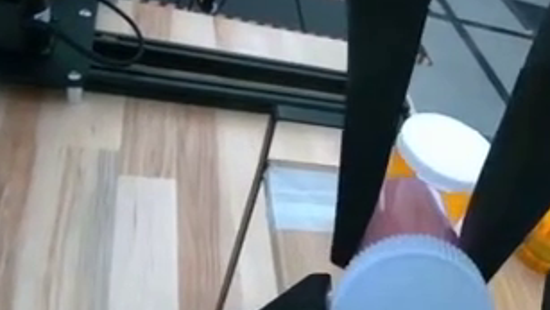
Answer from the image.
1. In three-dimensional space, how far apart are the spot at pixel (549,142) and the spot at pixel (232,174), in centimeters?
42.5 cm
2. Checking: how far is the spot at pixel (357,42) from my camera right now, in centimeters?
It's roughly 10.4 cm from the lens.
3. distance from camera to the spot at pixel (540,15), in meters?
It's 3.550 m away.
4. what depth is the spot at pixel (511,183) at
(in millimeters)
The spot at pixel (511,183) sits about 107 mm away.
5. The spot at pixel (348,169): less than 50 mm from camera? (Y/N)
N
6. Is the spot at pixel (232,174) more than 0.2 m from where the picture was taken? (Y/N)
Y
